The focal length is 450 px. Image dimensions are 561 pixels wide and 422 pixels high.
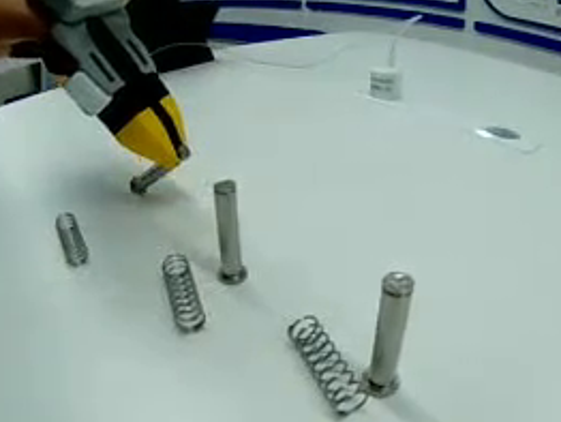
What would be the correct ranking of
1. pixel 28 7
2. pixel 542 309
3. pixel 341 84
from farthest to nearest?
pixel 341 84, pixel 28 7, pixel 542 309

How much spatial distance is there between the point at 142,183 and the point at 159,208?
25 mm

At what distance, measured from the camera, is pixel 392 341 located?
164 mm

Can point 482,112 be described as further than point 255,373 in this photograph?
Yes

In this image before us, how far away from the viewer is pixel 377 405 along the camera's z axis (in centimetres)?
17.2

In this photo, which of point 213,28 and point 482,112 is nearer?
point 482,112

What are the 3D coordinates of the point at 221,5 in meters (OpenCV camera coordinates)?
(-0.494, -1.733, 3.500)

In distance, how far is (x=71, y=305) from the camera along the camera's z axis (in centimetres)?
23.0

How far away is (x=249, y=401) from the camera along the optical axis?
0.576ft

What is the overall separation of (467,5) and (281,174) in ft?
7.050

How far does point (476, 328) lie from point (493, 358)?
0.072 feet

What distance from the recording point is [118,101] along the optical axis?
0.277m

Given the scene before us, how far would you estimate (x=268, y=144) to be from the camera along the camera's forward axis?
1.419 feet

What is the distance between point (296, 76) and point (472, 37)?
5.916 feet

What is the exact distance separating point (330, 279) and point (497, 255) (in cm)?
11.2

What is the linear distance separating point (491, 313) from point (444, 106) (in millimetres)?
406

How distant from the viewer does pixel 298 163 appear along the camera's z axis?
1.273 ft

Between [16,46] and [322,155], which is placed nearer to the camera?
[16,46]

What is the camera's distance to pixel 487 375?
181mm

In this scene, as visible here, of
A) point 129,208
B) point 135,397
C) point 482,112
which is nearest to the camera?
point 135,397

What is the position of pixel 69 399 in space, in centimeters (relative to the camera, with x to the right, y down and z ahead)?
(-9.5, 8.3, 17.3)

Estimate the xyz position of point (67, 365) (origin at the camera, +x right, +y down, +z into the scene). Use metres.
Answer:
(-0.103, 0.073, 0.192)

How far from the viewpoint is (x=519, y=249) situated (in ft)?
0.880
